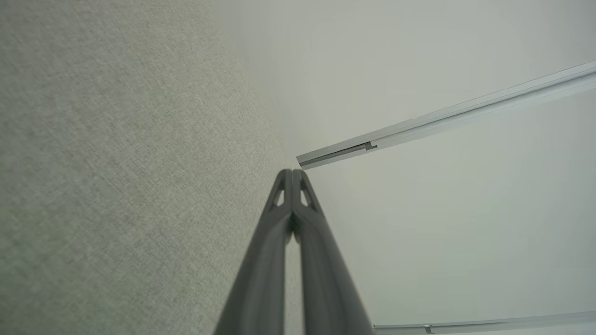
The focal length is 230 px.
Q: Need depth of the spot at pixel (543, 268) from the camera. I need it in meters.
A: roughly 0.792 meters
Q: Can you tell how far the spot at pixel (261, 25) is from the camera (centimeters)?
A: roughly 60.0 centimeters
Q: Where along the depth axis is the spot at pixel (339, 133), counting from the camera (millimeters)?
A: roughly 711 millimeters
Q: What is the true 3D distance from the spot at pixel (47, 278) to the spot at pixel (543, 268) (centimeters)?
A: roughly 129.7 centimeters
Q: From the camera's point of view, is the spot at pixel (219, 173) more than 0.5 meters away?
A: no
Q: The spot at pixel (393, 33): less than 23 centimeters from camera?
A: no
